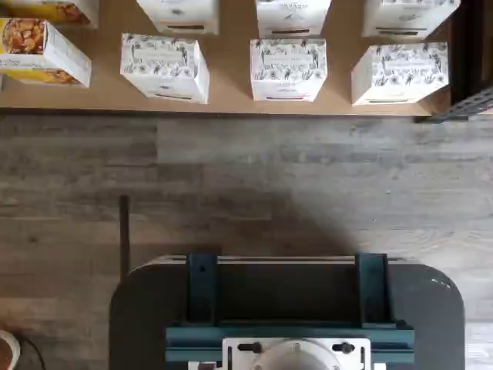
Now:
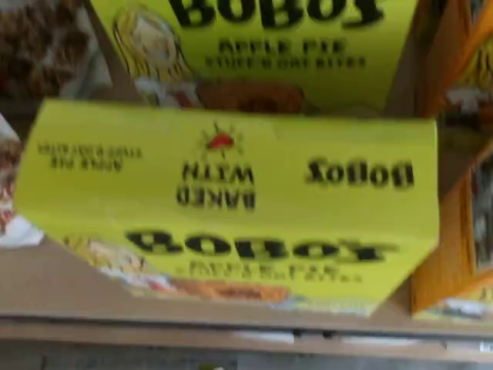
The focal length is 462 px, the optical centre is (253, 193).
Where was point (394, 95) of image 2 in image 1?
out of view
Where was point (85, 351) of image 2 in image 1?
[4, 122]
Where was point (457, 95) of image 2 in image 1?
out of view
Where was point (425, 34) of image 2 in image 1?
out of view
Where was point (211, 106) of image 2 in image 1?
out of view
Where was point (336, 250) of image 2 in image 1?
out of view
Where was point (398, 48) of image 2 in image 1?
out of view
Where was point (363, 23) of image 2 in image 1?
out of view
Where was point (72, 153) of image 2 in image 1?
out of view
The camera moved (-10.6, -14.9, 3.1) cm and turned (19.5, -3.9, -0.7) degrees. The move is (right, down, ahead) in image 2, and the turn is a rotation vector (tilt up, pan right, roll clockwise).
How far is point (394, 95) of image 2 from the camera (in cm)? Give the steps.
Match in image 1: out of view, so can't triangulate
Estimated depth ≈ 34.6 cm
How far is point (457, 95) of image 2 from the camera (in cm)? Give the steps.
Match in image 1: out of view, so can't triangulate
Estimated depth ≈ 27.2 cm
